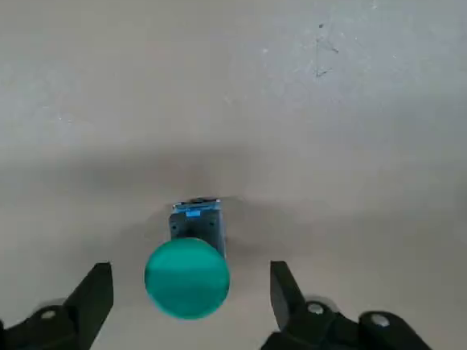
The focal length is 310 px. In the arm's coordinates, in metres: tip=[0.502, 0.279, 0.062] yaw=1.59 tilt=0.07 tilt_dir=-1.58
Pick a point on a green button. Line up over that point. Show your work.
Green button: pixel (187, 277)
Where the gripper would land: (193, 267)
Gap right in the image ≈ 0.000 m
Gap up in the image ≈ 0.005 m (as if seen from straight overhead; perspective puts the point's pixel below the landing spot)
Image right, in the arm's axes = (cos(yaw), sin(yaw)) = (cos(1.59), sin(1.59)) = (-0.019, 1.000)
Image up, in the arm's axes = (-sin(yaw), cos(yaw)) = (-1.000, -0.019)
Move = gap right × image right + gap up × image up = 0.000 × (-0.019, 1.000) + 0.005 × (-1.000, -0.019) = (-0.005, 0.000) m
Goal = tip + move = (0.502, 0.279) + (-0.005, 0.000) = (0.497, 0.279) m
Distance to move = √((-0.005)² + 0.000²) = 0.005 m
Lined up before the move (within 0.02 m)? 0.005 < 0.02, so yes
